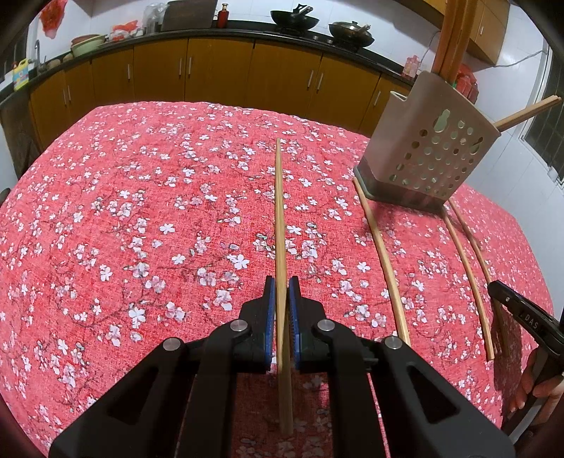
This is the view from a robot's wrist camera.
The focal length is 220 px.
> what's the real distance the wooden chopstick seen at [280, 211] to the point at [109, 163]
[centimetres]
My estimate is 18 cm.
> Find the red floral tablecloth. Give the pixel, then the depth in centimetres.
[140, 211], 14 cm
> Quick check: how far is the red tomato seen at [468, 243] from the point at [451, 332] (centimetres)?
I don't see the red tomato anywhere in the frame.
> Locate the beige perforated utensil holder and estimate the distance from the camera (centimetres).
[423, 158], 17 cm
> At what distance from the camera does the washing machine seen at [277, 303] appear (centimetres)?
No washing machine in view, so I can't say.
> Depth reading at the point at [317, 154] (centimetres)?
The camera is 24 cm from the point at [317, 154].
